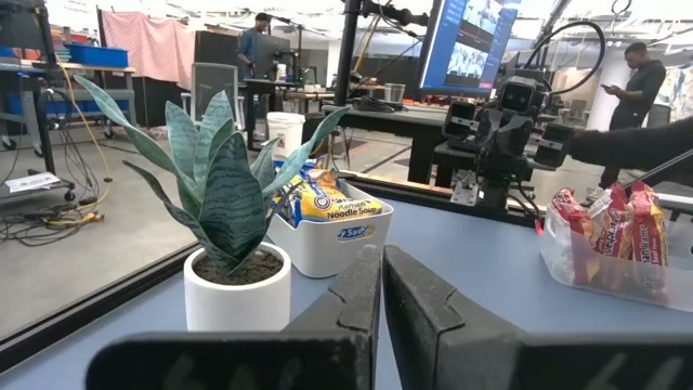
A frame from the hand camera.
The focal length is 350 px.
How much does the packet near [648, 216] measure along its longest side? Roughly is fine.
15 cm

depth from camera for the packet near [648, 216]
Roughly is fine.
44 cm

